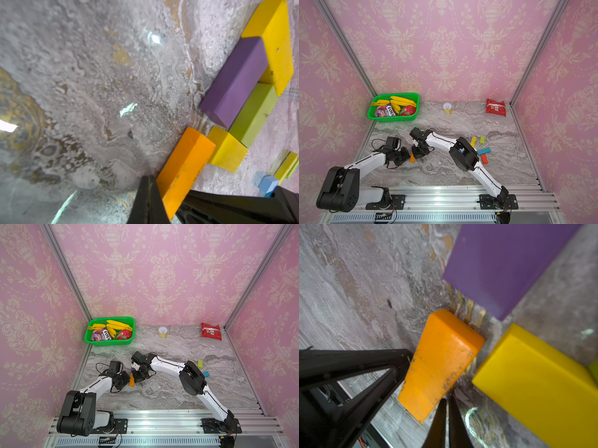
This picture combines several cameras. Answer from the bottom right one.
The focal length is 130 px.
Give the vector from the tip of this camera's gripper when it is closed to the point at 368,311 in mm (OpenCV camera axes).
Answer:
(-69, -70, 13)

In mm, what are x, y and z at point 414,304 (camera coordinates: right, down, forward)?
(-23, -19, 82)

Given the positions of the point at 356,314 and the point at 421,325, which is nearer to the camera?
the point at 421,325

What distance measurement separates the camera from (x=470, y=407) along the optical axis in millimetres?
89

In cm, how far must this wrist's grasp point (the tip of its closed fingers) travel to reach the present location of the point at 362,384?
15.1

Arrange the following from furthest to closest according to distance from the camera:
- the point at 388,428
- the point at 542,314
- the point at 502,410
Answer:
the point at 388,428, the point at 502,410, the point at 542,314

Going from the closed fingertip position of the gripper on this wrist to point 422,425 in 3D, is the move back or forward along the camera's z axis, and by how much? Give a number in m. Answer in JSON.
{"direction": "forward", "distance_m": 0.038}

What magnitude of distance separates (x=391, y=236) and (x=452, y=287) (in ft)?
0.154

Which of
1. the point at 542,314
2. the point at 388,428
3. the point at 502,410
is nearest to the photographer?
the point at 542,314

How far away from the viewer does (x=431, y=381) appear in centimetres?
7.6

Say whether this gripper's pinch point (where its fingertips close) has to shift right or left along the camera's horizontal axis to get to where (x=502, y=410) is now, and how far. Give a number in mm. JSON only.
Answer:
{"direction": "right", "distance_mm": 33}

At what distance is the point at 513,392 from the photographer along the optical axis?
5.3 cm

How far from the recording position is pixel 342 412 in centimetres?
8.7

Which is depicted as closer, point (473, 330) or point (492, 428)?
point (473, 330)

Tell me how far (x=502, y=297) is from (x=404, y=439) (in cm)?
21.1

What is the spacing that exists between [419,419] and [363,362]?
0.062 metres

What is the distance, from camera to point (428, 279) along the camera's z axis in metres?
0.070

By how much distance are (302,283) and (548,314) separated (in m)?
0.266

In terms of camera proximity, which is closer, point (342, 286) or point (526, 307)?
point (526, 307)

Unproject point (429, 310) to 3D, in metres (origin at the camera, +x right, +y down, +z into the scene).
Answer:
(-0.012, -0.015, 0.077)

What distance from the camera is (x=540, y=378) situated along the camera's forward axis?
0.046 m

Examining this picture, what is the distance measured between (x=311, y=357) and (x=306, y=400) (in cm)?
2.2

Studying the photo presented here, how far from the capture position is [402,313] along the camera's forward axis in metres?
0.090

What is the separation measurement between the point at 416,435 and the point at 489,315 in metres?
0.159

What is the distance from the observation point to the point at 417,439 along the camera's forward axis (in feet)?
0.499

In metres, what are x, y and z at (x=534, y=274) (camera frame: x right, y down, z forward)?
(0.024, -0.016, 0.036)

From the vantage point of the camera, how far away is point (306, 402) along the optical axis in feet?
0.225
